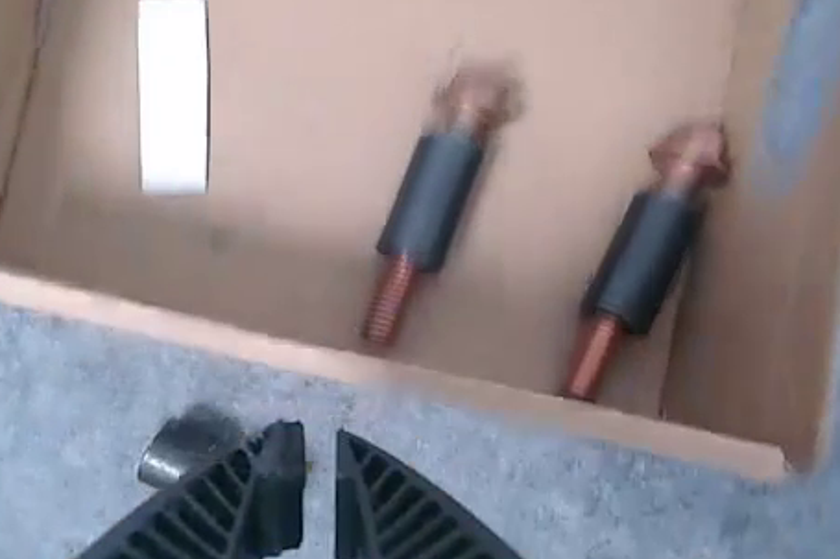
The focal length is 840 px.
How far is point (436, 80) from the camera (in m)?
0.223
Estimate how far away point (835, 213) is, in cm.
16.2
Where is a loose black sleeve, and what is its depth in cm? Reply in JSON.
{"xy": [181, 449], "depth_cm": 20.0}
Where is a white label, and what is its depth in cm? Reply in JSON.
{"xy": [174, 93], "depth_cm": 22.3}
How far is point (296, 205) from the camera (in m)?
0.221
